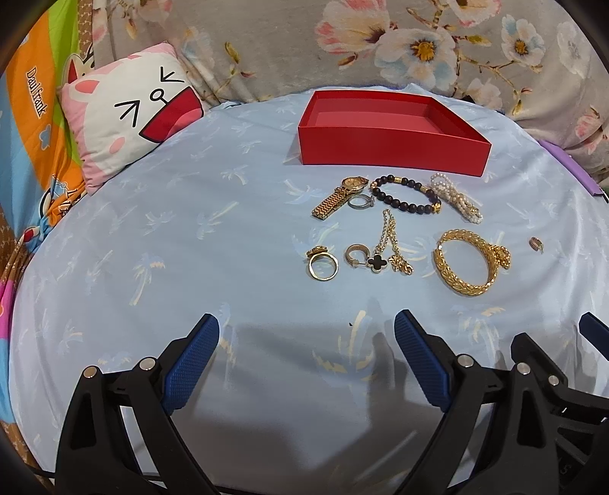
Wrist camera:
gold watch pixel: (339, 198)
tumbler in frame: No
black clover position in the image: (377, 263)
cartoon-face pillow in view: Yes
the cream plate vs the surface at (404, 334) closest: Cream plate not found
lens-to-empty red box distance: 23.4cm
